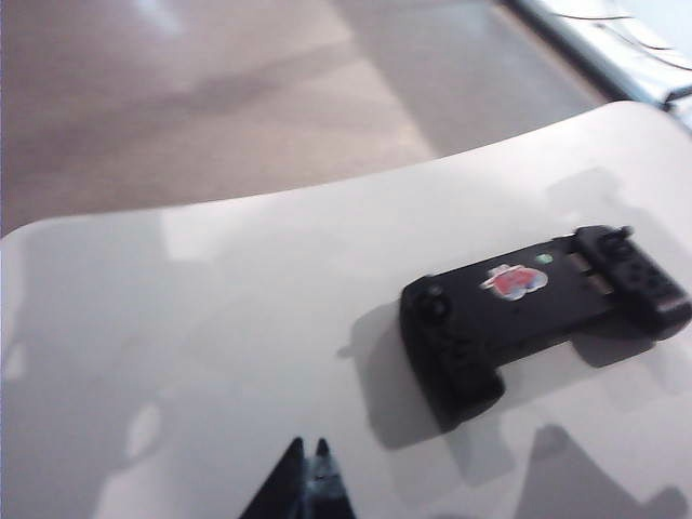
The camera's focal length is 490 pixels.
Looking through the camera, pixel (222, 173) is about 144cm away.
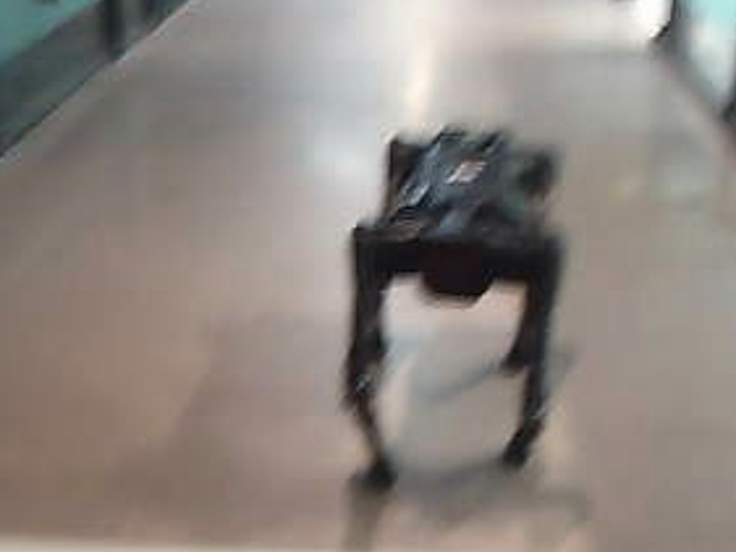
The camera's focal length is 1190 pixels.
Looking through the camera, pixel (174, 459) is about 199cm away.
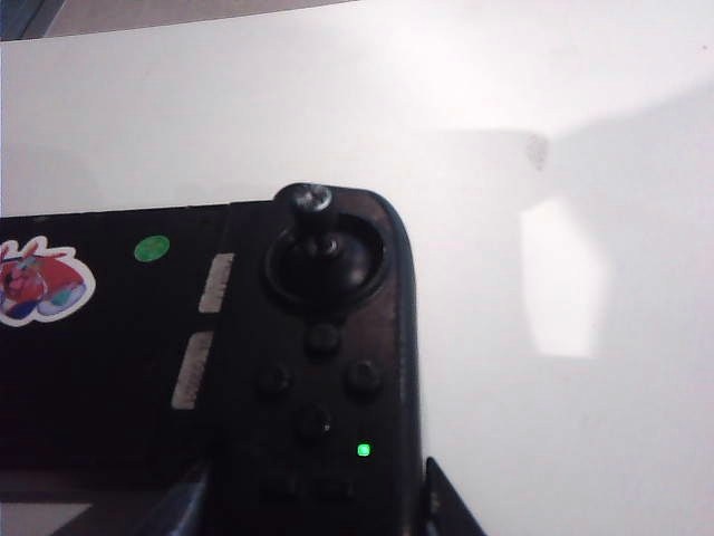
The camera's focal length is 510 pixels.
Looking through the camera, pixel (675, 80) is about 19cm away.
